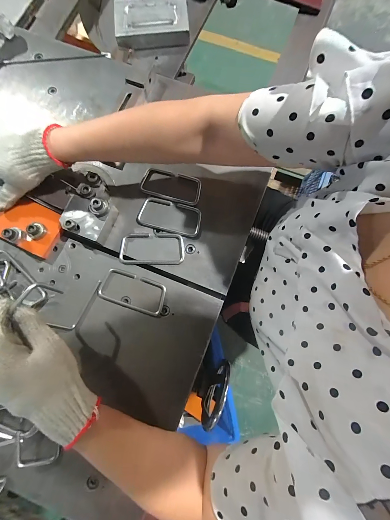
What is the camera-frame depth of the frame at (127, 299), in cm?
35.4
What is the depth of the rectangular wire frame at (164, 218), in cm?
37.5
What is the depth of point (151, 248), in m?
0.362
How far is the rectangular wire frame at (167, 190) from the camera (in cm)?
38.3
